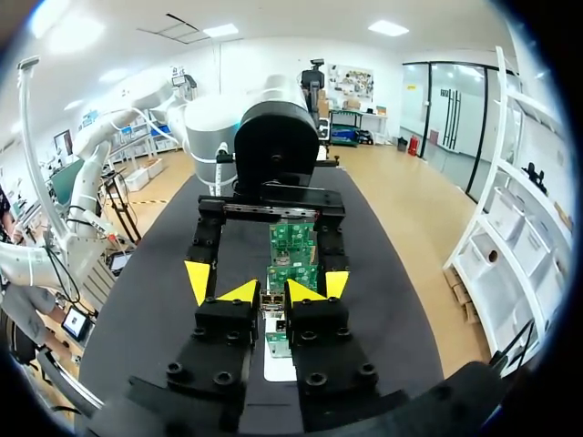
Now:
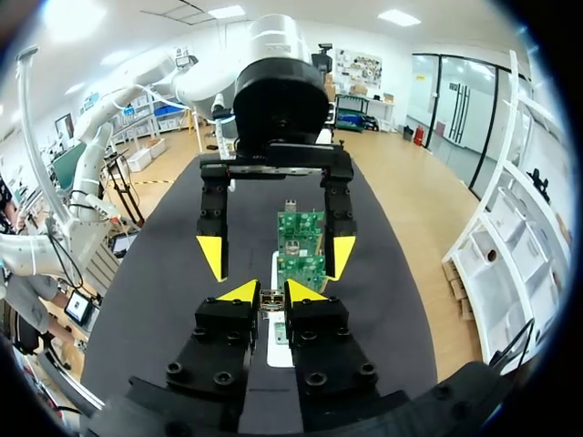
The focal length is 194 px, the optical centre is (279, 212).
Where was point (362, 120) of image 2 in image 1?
[356, 135]
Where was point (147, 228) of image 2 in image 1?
[142, 245]
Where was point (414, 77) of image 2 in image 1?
[405, 87]
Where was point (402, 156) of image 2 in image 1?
[397, 167]
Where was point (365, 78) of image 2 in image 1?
[358, 92]
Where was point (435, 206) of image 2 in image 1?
[433, 214]
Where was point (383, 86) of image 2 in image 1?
[375, 99]
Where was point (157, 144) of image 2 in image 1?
[154, 164]
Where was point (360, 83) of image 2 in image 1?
[353, 97]
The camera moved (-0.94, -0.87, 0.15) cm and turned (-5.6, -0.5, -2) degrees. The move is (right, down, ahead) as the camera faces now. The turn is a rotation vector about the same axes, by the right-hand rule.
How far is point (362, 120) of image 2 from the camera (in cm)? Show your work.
Match in image 1: (356, 135)
Lens distortion: too large to triangulate
Depth by eye ≈ 343.5 cm
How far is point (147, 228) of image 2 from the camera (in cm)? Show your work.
Match in image 1: (142, 245)
Lens distortion: too large to triangulate
Depth by eye ≈ 44.6 cm
